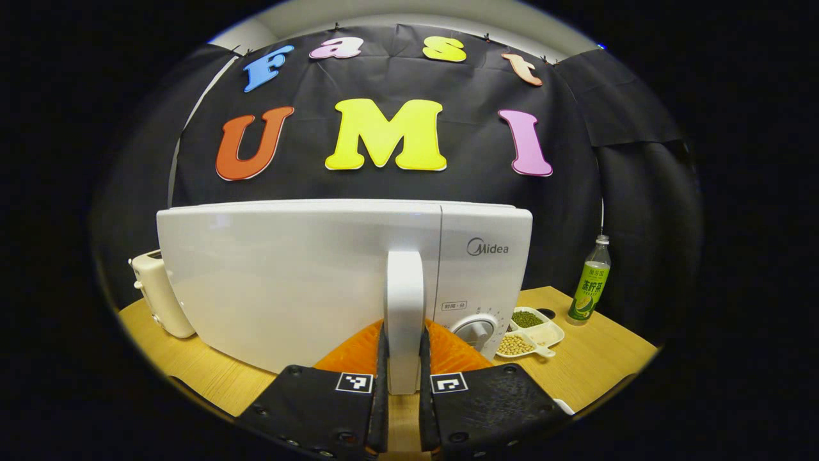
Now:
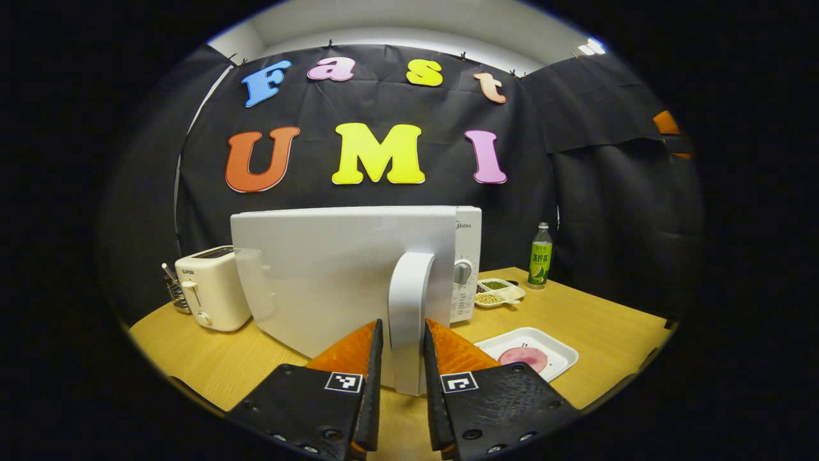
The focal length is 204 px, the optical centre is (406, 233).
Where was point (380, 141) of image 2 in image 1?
[389, 118]
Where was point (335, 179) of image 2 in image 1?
[329, 163]
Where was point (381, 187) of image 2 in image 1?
[389, 175]
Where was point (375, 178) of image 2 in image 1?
[380, 162]
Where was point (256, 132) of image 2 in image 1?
[249, 116]
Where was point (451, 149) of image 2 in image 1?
[481, 131]
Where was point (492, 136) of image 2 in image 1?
[532, 118]
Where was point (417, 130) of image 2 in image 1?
[437, 107]
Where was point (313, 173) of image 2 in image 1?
[306, 156]
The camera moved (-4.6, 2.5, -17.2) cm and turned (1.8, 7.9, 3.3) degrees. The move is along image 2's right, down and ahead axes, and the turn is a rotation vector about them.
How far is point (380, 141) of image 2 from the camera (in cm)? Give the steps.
Match in image 1: (389, 118)
Lens distortion: too large to triangulate
Depth by eye ~ 67.8 cm
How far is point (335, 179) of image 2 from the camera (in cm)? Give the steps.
Match in image 1: (329, 163)
Lens distortion: too large to triangulate
Depth by eye ~ 64.6 cm
